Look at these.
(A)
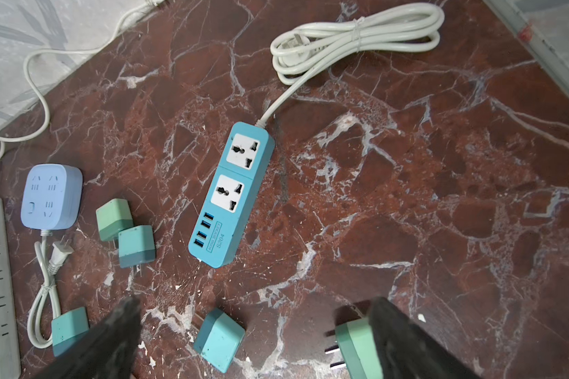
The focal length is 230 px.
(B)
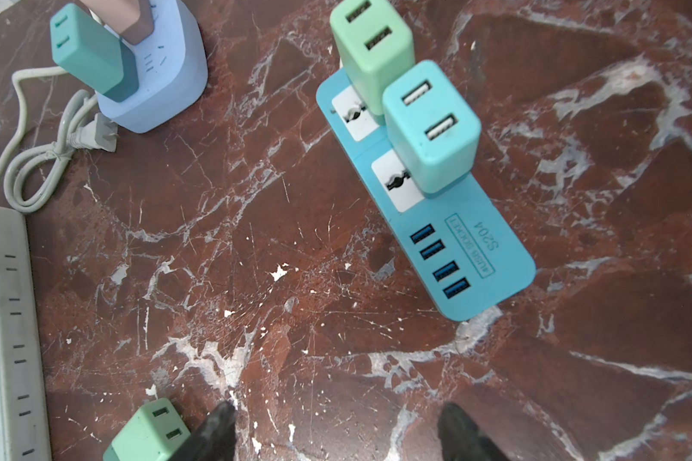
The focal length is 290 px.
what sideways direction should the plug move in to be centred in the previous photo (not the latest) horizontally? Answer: right
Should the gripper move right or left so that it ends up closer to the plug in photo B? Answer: left
